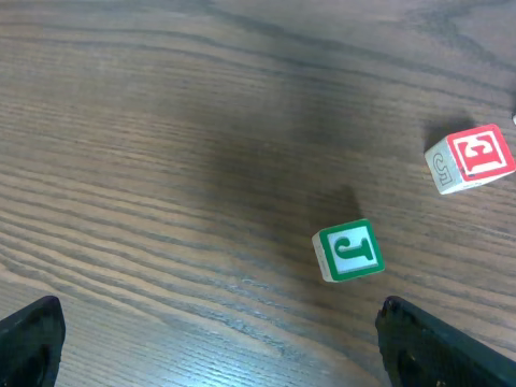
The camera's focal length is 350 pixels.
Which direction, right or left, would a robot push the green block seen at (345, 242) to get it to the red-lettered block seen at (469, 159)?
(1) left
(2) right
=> (2) right
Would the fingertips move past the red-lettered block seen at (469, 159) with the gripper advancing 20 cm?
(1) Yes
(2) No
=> (1) Yes
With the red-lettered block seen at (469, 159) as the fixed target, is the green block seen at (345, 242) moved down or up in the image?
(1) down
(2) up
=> (2) up
